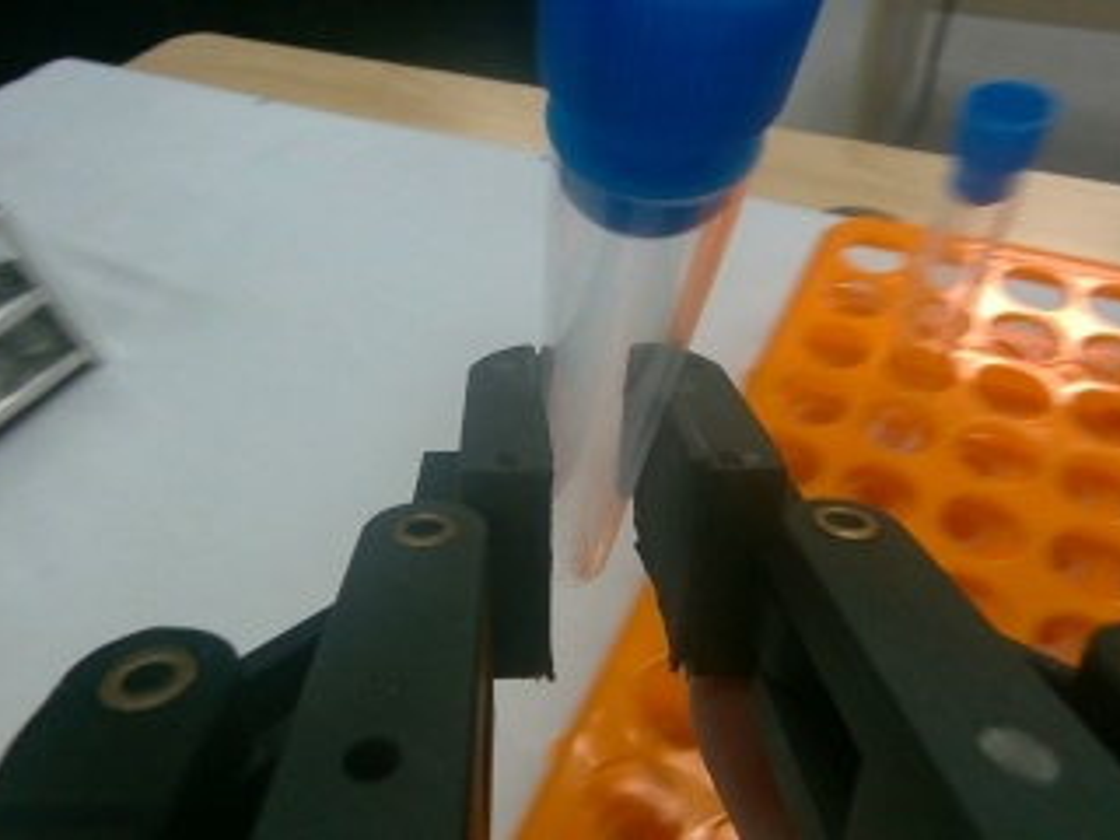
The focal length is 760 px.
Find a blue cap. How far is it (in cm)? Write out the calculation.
Pixel: (1006, 113)
Opposite edges: (1000, 202), (1009, 80)
Size in pixels = sqrt((1009 - 1000)^2 + (202 - 80)^2) = 122 px
True size: about 2.3 cm
Distance from the camera = focal length * true size / size in pixels = 760 * 2.3 / 122 = 14.3 cm
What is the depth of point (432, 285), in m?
0.327
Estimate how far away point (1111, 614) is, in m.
0.155
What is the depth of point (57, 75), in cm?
52.0
